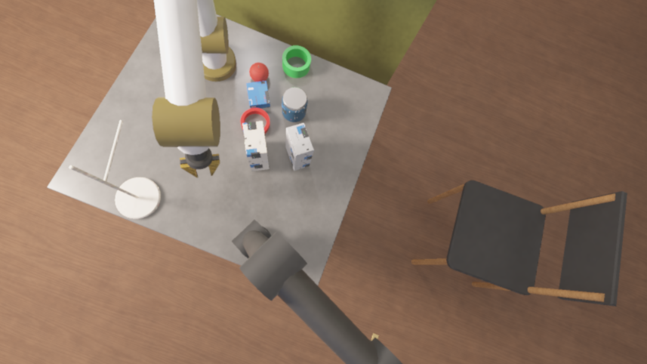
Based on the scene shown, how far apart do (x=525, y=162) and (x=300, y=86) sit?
5.653 ft

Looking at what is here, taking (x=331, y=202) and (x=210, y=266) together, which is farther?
(x=210, y=266)

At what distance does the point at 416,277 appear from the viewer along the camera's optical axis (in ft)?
6.327

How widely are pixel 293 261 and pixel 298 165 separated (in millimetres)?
553

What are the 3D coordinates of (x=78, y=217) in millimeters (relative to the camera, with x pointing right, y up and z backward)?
(-1307, -187, -1786)

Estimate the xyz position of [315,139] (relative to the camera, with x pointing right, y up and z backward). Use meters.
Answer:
(-0.030, 0.148, -1.165)

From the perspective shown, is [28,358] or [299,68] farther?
[28,358]

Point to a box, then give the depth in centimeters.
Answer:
(258, 94), 114.5 centimeters

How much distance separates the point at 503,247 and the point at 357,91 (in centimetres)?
100.3

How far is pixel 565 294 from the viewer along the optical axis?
1.315 metres

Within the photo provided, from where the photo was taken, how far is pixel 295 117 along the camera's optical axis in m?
1.126

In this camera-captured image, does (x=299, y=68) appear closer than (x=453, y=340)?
Yes

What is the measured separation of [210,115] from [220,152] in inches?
17.30

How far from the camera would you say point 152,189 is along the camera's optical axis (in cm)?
104.5

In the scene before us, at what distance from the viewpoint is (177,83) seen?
68.1 centimetres

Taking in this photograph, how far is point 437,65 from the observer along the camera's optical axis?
2286 millimetres

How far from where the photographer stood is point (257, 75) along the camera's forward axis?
1139 millimetres

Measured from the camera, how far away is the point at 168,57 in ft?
2.214
